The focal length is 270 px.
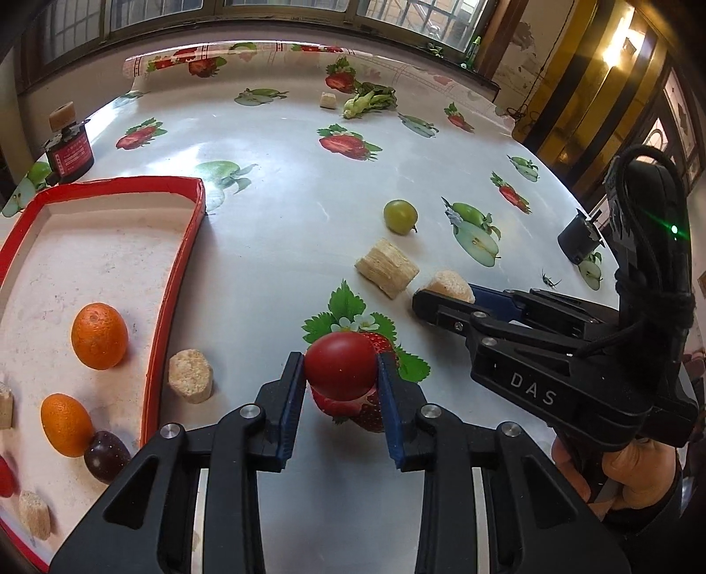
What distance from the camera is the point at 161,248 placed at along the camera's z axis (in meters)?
0.160

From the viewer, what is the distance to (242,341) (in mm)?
144

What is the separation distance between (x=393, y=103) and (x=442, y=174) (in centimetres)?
21.4

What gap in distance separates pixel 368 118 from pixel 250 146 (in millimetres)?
201

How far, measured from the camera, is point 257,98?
33.1 cm

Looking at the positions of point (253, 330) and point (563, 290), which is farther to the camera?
point (563, 290)

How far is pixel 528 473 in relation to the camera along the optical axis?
48 millimetres

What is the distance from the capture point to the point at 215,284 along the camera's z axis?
0.158 m

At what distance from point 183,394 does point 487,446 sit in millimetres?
126

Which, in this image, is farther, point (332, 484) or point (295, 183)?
point (295, 183)

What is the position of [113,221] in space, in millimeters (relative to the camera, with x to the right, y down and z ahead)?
(-184, -55, 160)

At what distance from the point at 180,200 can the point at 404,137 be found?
0.307 metres

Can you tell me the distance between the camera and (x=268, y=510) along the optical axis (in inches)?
3.87

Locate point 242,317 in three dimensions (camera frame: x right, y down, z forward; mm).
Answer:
(-56, 16, 151)

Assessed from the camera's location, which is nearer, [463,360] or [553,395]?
[553,395]

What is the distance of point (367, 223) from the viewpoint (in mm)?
217

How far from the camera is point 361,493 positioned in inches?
4.42

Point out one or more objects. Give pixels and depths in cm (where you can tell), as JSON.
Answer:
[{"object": "dark red jar", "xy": [69, 150]}, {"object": "red-rimmed tray", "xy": [177, 265], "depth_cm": 12.7}, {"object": "dark plum", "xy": [105, 456]}, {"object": "black cup", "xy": [580, 241]}, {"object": "red tomato", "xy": [340, 365], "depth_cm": 10.8}, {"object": "beige chunk", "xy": [191, 382], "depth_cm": 10.9}]
